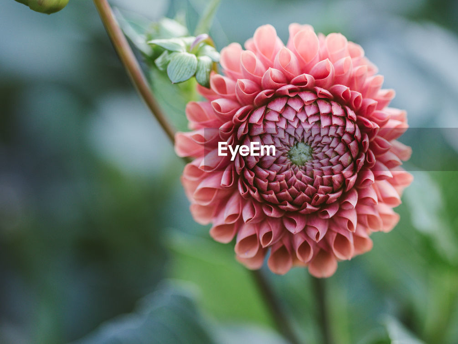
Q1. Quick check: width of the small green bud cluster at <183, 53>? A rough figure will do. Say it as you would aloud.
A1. Three centimetres

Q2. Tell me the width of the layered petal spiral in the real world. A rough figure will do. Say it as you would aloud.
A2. Ten centimetres

